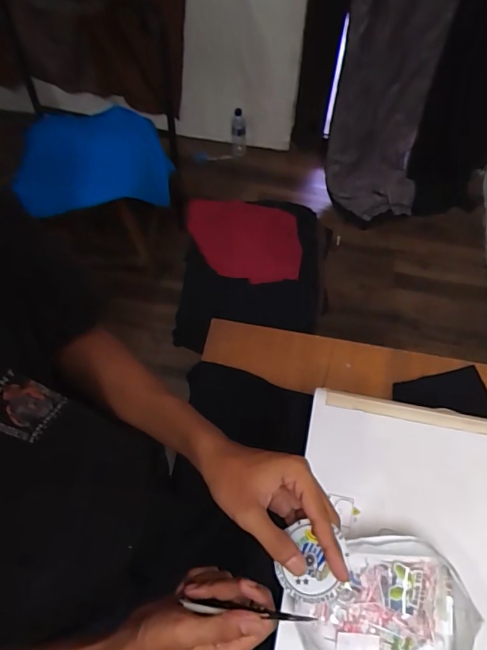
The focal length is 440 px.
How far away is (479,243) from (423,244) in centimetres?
23.6

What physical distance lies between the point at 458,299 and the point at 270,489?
168.9cm

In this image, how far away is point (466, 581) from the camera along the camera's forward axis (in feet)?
1.767

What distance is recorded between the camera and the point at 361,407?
0.642 meters

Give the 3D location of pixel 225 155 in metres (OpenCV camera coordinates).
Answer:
(-0.084, -0.805, 2.127)

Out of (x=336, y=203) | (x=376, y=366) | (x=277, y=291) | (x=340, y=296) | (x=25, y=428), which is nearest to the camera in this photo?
(x=25, y=428)

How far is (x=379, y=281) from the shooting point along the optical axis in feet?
5.969

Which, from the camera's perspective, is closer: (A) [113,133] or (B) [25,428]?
(B) [25,428]

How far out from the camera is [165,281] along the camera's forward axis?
5.706 ft

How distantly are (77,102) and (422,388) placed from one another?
6.765ft

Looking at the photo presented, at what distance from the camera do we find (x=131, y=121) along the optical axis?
4.871 ft

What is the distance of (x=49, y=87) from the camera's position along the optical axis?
6.856 ft

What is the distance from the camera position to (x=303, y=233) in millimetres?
1238

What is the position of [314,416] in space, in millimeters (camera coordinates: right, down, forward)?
(104, 133, 639)

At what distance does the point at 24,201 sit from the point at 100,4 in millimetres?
796

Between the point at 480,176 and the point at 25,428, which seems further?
the point at 480,176

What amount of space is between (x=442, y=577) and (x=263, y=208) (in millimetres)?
982

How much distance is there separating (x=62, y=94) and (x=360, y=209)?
1.490 m

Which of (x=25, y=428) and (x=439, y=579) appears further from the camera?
(x=439, y=579)

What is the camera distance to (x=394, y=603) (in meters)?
0.514

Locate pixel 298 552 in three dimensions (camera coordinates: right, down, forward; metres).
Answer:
(0.045, 0.186, 0.355)

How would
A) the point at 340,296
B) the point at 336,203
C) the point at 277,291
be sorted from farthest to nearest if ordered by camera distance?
the point at 336,203
the point at 340,296
the point at 277,291

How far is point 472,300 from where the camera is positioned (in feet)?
5.947
